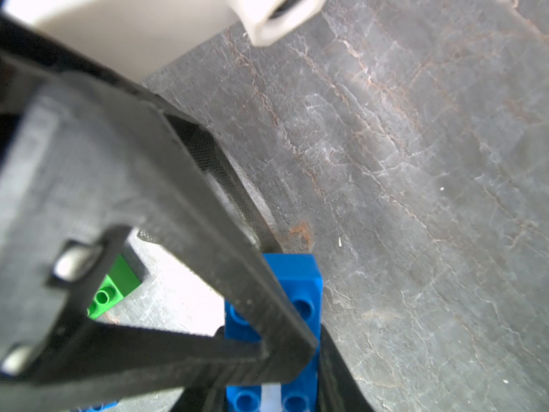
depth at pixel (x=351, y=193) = 15.2 cm.
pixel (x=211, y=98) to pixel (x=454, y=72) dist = 15.1 cm.
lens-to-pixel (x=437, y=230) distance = 15.4 cm.
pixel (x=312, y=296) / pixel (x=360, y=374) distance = 13.6 cm.
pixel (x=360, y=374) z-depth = 16.7 cm.
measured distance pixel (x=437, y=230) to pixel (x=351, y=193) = 6.2 cm.
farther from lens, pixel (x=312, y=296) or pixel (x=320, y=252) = Pixel (x=320, y=252).
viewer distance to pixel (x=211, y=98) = 14.7 cm.
